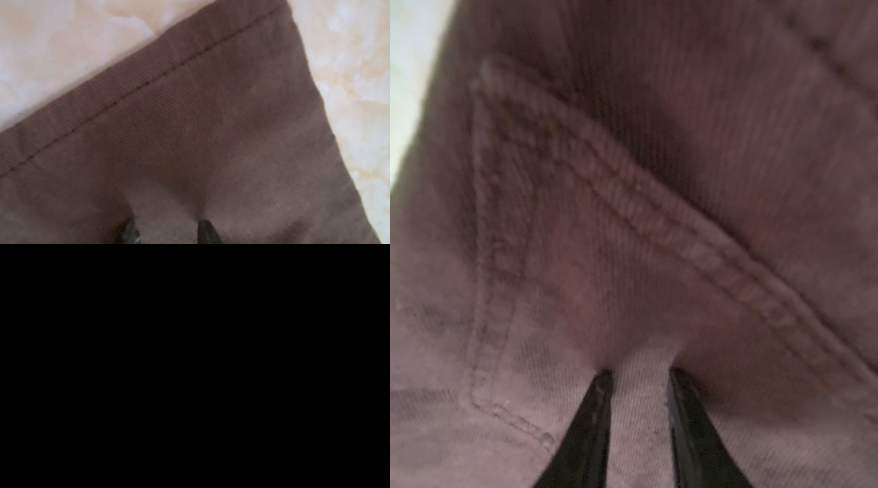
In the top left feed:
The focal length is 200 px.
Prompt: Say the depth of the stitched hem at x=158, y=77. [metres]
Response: 0.082 m

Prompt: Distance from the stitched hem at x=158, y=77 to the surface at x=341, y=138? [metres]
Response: 0.112 m

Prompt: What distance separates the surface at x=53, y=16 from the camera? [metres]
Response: 0.065 m

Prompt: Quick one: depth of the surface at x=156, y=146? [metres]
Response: 0.086 m

